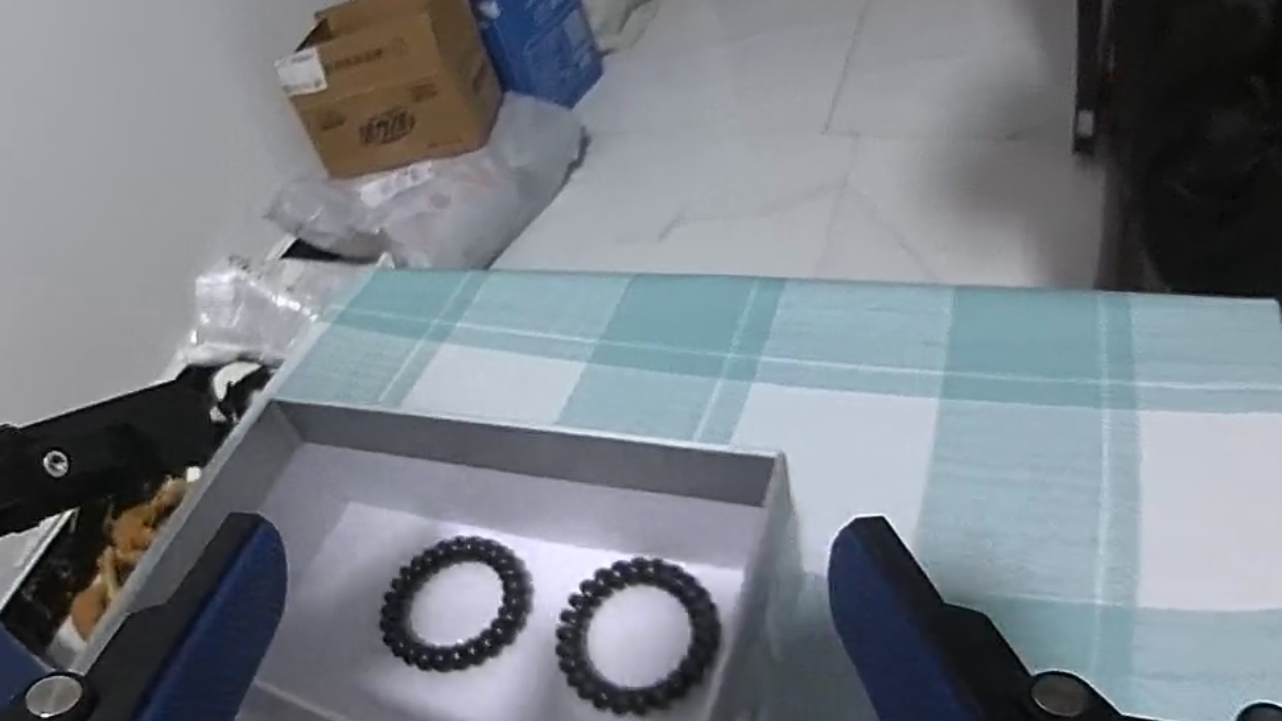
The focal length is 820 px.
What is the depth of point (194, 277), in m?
1.086
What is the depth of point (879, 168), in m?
1.039
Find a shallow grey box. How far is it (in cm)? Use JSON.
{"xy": [359, 493], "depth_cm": 30.0}
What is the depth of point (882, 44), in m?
1.290
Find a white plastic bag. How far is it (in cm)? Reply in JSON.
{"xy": [448, 213], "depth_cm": 107.4}
